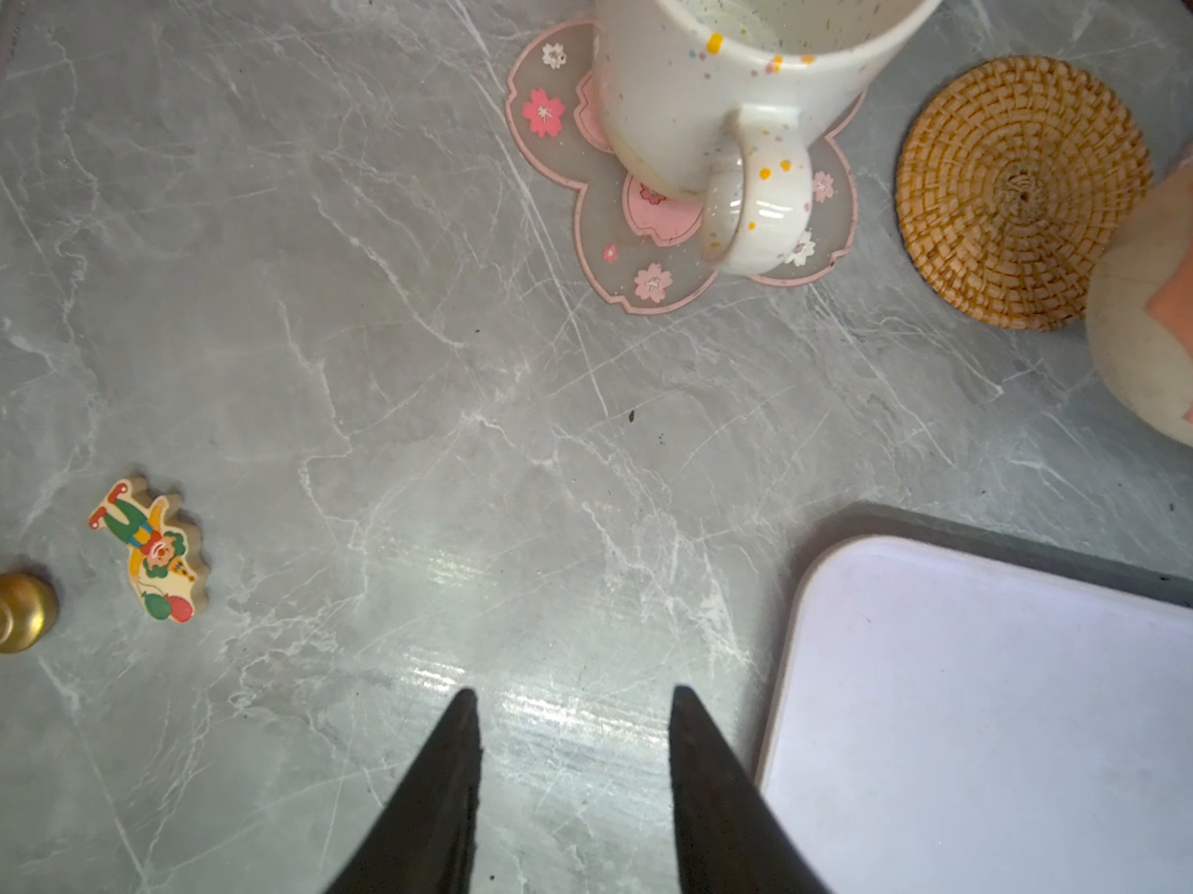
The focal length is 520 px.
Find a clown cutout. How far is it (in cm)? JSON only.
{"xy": [164, 564], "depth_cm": 20.4}
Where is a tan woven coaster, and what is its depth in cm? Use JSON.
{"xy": [1022, 169], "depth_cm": 21.8}
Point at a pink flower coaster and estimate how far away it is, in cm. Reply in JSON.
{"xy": [648, 272], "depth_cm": 21.5}
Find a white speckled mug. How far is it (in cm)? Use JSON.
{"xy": [735, 57], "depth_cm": 12.2}
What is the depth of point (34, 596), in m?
0.203
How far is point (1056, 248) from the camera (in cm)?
21.8
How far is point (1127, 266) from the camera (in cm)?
15.9
